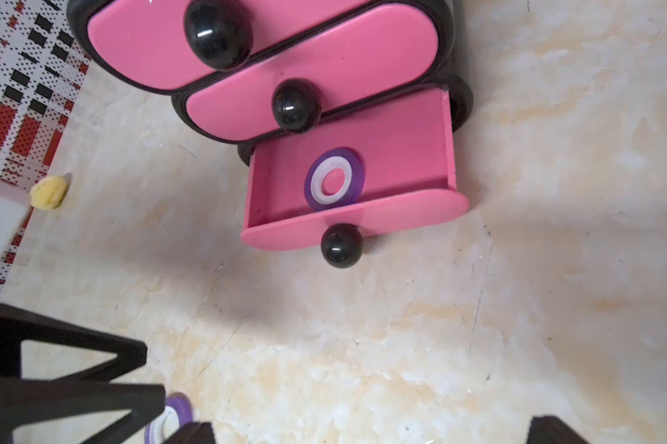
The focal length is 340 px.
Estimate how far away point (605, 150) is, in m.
0.22
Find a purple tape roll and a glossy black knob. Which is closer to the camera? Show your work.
Purple tape roll: pixel (341, 158), depth ≈ 28.5 cm
Glossy black knob: pixel (216, 19), depth ≈ 15.8 cm
Compare the depths: 15.8 < 28.5
Closer: glossy black knob
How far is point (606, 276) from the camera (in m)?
0.20
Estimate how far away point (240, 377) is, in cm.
30.5
